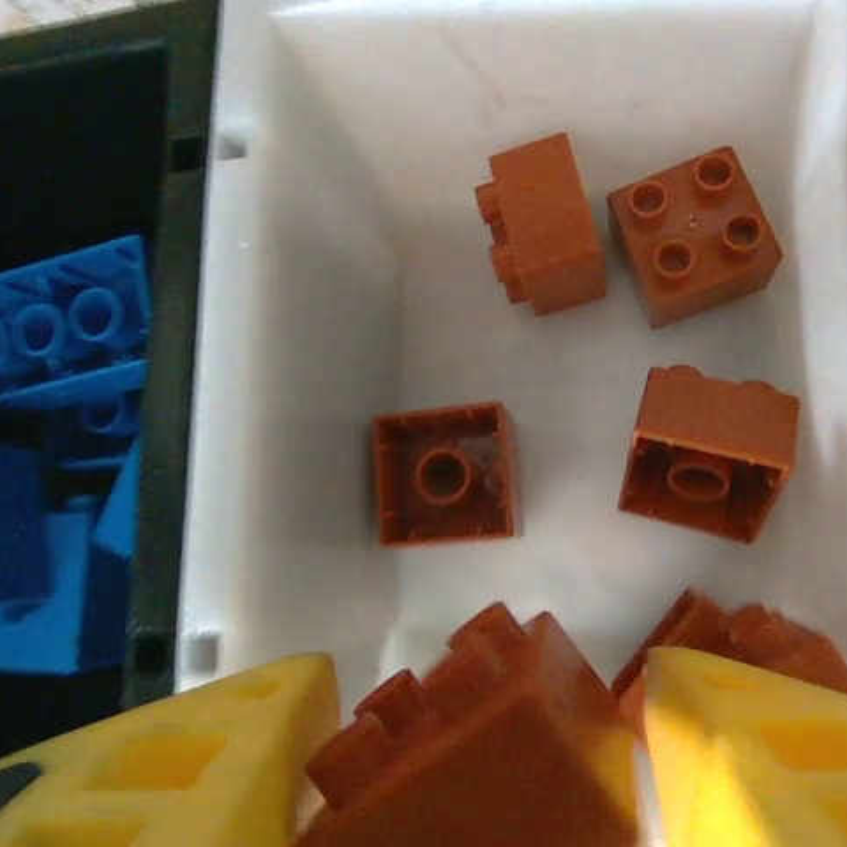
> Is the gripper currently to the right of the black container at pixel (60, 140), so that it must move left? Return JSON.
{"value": true}
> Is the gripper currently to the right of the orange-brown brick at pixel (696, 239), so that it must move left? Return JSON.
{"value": false}
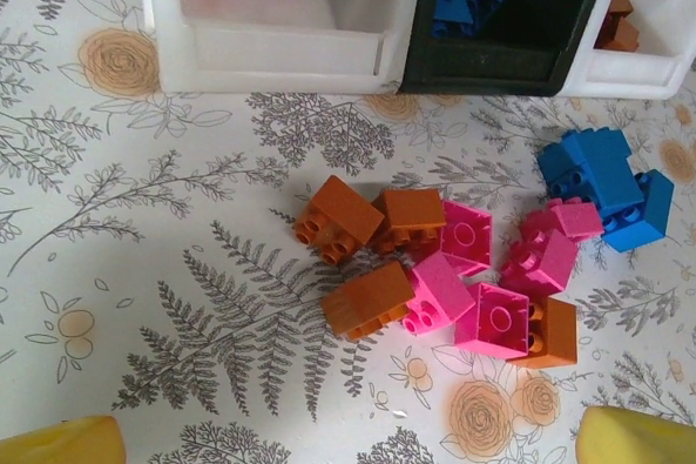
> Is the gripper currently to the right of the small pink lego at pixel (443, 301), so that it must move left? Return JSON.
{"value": false}
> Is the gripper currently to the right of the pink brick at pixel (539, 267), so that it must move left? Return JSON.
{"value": false}
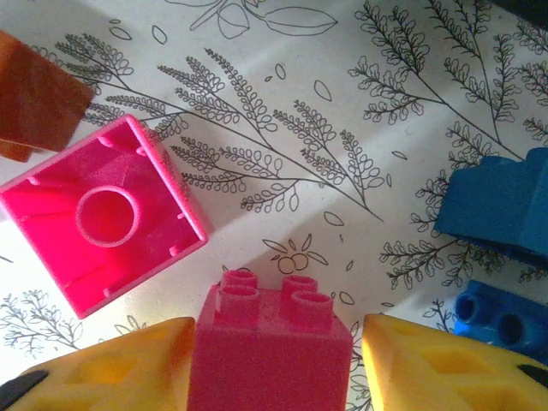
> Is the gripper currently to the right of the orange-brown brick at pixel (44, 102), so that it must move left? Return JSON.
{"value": true}
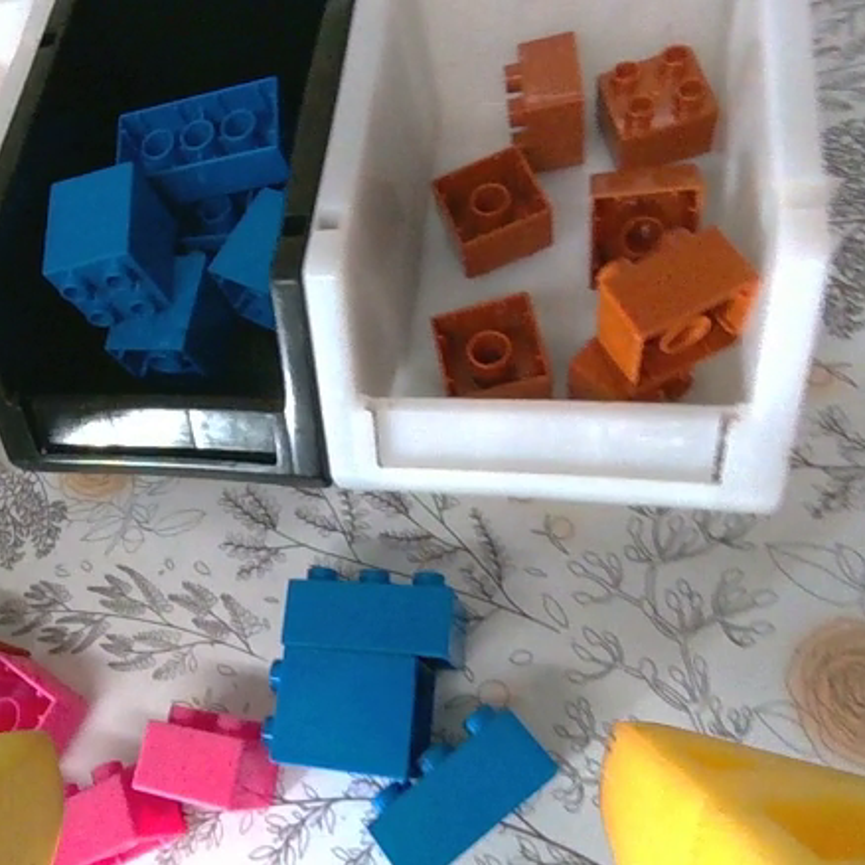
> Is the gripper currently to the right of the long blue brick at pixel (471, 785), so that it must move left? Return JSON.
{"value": false}
